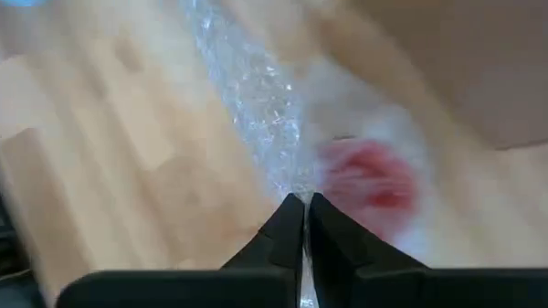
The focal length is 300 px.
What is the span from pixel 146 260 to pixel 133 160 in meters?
0.106

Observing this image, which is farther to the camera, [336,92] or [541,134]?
[336,92]

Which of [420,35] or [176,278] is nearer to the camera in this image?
[176,278]

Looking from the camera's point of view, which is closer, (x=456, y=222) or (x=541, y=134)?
(x=541, y=134)

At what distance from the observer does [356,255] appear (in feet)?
0.202

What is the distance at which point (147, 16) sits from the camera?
13.99 inches

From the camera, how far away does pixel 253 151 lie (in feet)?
1.070

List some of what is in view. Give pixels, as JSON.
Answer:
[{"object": "bubble wrap", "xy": [293, 175]}]

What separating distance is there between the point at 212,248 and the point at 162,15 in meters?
0.278

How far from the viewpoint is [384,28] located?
34.1cm

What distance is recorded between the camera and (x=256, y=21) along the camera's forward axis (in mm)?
358

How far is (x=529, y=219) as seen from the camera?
12.36 inches

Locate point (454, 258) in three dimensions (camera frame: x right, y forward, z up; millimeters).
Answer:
(193, 309, -111)

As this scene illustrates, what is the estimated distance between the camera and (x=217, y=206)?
312 mm

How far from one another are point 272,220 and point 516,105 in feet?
0.928

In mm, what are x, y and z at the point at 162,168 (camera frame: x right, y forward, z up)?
(-120, 319, -16)

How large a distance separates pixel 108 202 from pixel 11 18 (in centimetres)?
25.4

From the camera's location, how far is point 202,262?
29.9 centimetres
